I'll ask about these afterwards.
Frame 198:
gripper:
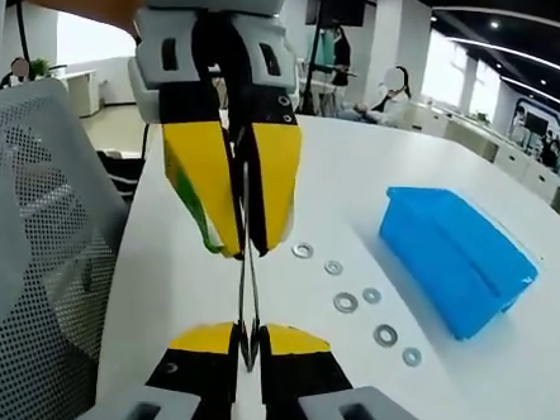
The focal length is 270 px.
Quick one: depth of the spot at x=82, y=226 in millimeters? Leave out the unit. 192
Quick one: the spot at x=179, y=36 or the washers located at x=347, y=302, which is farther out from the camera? washers located at x=347, y=302
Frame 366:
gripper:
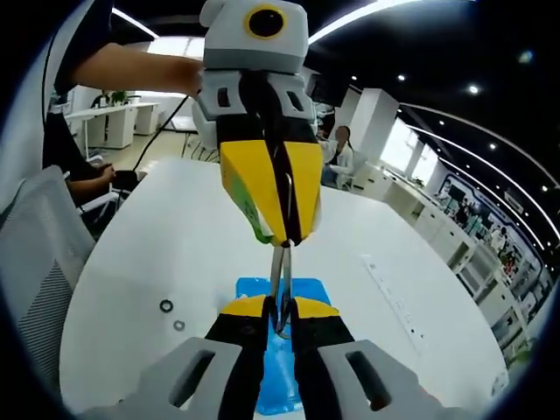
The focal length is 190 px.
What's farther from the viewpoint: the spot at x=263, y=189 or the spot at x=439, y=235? spot at x=439, y=235
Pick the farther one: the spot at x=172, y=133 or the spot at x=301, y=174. spot at x=172, y=133
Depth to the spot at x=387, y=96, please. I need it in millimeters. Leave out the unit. 2943
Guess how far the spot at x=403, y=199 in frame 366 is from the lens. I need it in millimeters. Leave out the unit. 2696
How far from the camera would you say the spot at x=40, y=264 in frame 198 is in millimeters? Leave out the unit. 131
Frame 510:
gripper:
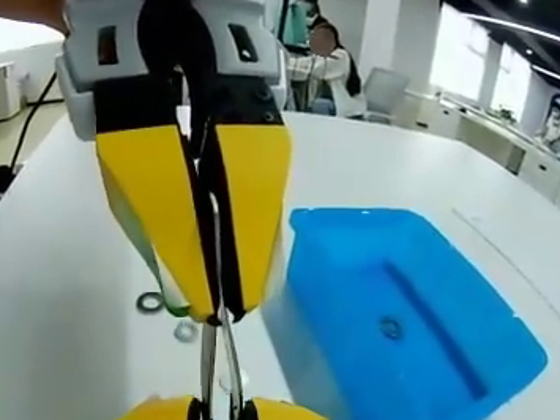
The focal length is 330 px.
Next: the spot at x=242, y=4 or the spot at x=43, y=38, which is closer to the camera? spot at x=242, y=4
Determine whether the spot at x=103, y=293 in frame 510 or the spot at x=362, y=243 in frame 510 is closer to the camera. spot at x=103, y=293 in frame 510
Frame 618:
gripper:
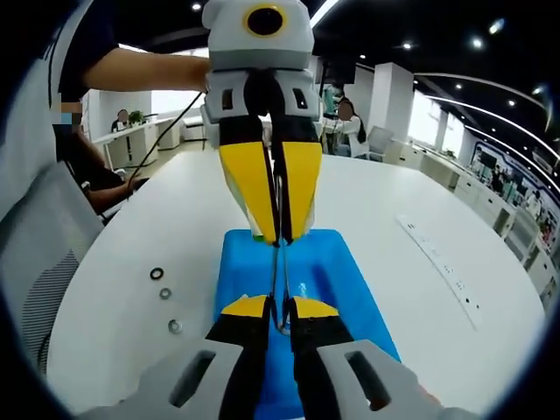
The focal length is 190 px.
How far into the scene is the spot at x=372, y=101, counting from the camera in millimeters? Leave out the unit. 3254
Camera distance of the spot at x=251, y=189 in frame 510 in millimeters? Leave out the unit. 81
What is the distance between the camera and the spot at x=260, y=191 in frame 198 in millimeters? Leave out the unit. 92
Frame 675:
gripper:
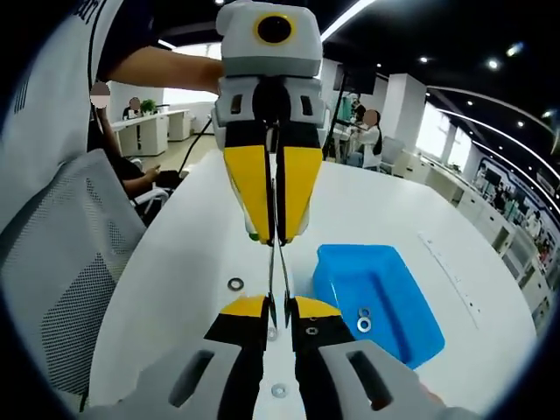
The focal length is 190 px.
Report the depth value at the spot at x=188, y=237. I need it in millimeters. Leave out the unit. 257
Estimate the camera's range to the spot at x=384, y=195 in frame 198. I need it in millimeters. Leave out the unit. 377
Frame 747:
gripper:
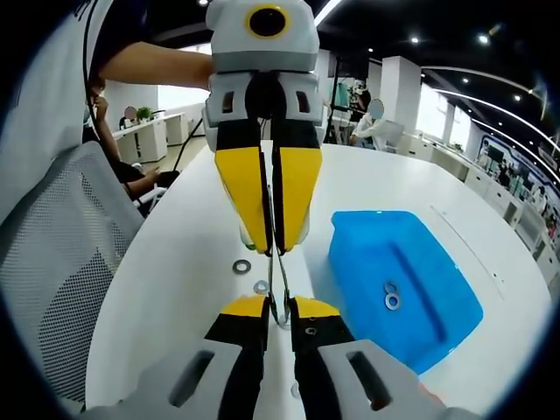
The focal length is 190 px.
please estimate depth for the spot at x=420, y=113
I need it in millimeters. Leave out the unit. 3081
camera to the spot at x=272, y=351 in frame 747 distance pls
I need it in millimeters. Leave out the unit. 116
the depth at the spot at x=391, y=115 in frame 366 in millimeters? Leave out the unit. 3233
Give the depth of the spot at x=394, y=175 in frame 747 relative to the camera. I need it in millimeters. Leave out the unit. 469
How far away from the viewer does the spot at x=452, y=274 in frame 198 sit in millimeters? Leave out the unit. 184
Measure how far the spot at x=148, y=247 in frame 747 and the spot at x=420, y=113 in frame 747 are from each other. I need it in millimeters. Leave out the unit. 5266
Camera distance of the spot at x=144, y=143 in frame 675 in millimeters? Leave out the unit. 2451
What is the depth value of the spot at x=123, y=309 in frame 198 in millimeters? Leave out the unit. 152
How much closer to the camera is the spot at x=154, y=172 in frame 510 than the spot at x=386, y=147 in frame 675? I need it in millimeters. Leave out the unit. 1948
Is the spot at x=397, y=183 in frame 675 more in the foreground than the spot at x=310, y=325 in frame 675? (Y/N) N
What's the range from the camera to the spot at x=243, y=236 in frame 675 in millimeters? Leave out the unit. 283
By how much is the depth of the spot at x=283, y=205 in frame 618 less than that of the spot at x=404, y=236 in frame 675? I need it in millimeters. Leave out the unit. 269
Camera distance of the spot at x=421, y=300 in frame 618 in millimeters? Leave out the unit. 171
